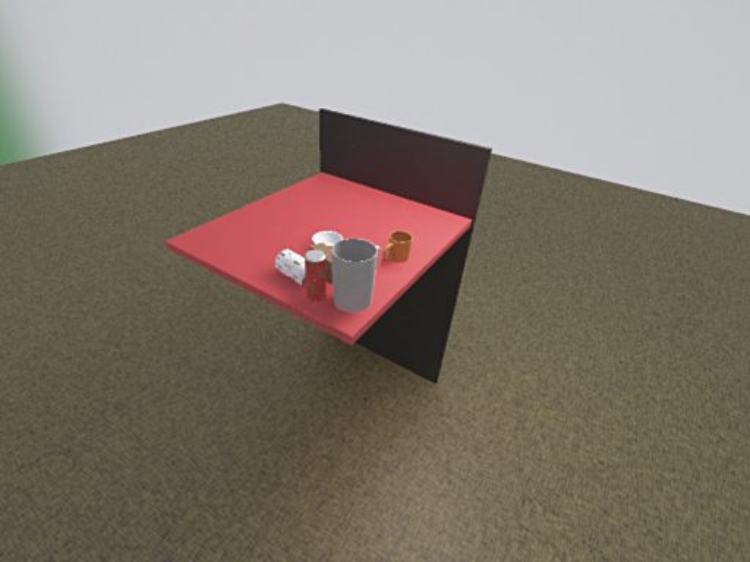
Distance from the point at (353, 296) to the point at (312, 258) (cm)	13.9 cm
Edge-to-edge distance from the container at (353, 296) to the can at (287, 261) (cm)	6.8 cm
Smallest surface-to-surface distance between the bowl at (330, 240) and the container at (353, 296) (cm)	17.7 cm
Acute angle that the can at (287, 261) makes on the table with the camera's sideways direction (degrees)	41°
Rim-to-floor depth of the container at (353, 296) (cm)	15.4 cm
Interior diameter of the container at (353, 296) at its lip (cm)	10.8 cm
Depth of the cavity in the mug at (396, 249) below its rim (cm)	7.1 cm
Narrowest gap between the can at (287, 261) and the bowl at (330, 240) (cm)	9.4 cm
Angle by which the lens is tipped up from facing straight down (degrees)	54°
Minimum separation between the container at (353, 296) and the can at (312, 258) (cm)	1.7 cm
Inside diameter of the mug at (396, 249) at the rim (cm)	6.9 cm
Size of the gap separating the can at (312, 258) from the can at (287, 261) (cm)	1.3 cm
